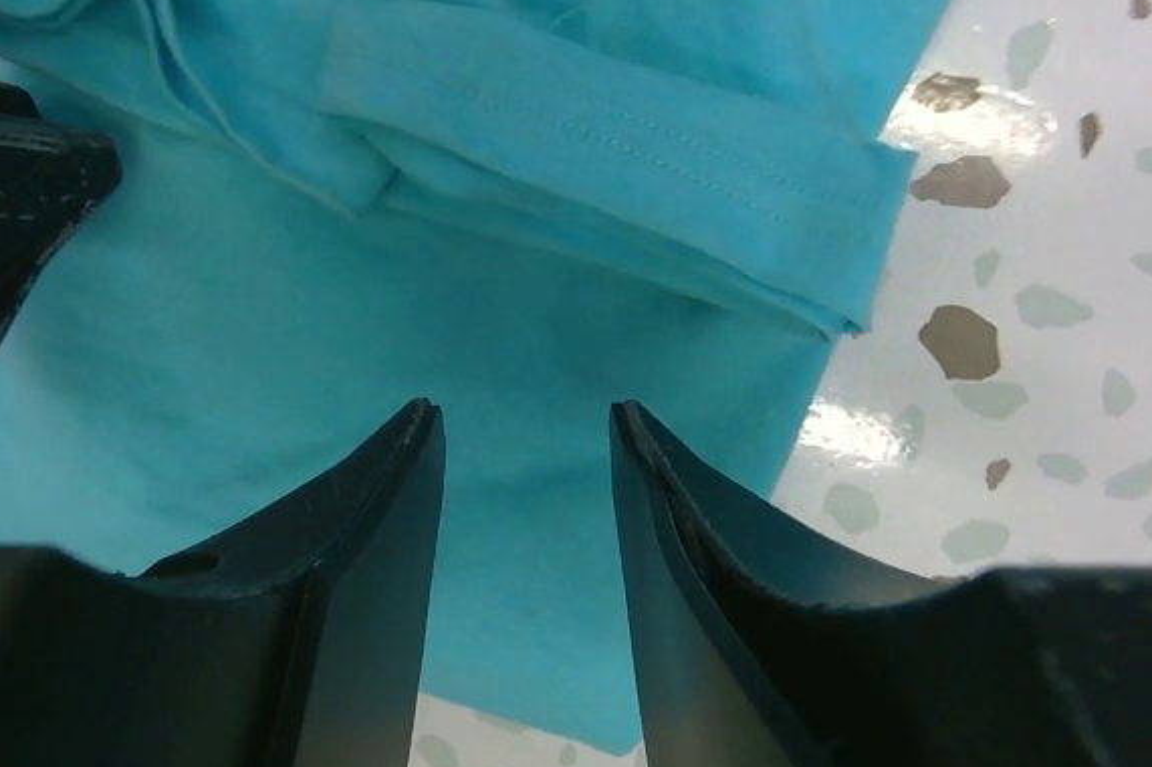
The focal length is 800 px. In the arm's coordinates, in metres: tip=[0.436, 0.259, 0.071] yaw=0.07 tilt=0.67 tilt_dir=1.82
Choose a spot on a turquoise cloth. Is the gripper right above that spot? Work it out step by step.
Turquoise cloth: pixel (495, 116)
Spot straight below the gripper: (546, 363)
Error right in the image ≈ -0.007 m
Error up in the image ≈ 0.055 m
Image right, in the arm's axes = (cos(yaw), sin(yaw)) = (cos(0.07), sin(0.07)) = (0.998, 0.070)
Image up, in the arm's axes = (-sin(yaw), cos(yaw)) = (-0.070, 0.998)
Move = error right × image right + error up × image up = -0.007 × (0.998, 0.070) + 0.055 × (-0.070, 0.998) = (-0.011, 0.054) m
Goal = tip + move = (0.436, 0.259) + (-0.011, 0.054) = (0.425, 0.313) m
Length of the move = √((-0.011)² + 0.054²) = 0.055 m
Lined up (within 0.02 m)? 0.055 ≥ 0.02, so no
